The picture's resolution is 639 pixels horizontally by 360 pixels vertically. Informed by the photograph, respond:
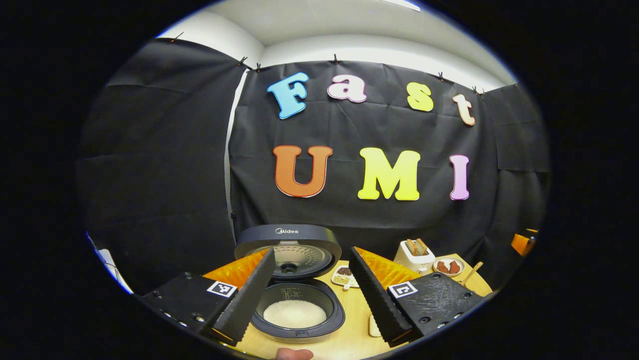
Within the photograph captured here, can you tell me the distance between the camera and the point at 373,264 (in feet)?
0.343

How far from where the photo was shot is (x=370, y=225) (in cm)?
75.0

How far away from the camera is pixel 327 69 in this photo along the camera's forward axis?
0.778m

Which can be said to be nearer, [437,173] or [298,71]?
[437,173]

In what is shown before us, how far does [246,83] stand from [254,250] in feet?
3.699

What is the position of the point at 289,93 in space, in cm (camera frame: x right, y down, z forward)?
(-17.4, -60.3, 81.2)

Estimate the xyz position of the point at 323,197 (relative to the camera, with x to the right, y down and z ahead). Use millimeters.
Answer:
(23, 89, 797)

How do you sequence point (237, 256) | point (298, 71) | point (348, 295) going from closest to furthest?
point (237, 256), point (348, 295), point (298, 71)

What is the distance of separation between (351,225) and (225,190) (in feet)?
2.397

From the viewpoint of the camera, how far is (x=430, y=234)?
26.32 inches

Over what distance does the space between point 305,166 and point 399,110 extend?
643 millimetres

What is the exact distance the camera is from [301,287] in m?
0.341

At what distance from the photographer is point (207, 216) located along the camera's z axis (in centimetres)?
67.3

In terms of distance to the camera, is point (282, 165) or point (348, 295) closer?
point (348, 295)

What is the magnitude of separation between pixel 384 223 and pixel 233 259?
3.108 feet

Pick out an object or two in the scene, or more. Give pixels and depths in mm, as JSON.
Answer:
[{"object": "rice cooker", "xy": [294, 295], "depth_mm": 349}]

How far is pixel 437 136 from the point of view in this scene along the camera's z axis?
2.224ft

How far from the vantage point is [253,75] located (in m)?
0.815
